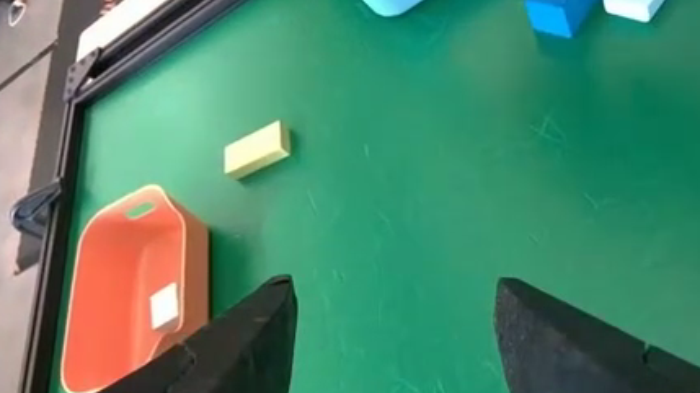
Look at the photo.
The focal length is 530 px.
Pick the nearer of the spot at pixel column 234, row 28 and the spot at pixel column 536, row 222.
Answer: the spot at pixel column 536, row 222
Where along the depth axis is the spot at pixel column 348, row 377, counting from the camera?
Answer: 331 millimetres
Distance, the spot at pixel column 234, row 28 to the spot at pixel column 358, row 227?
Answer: 307 millimetres
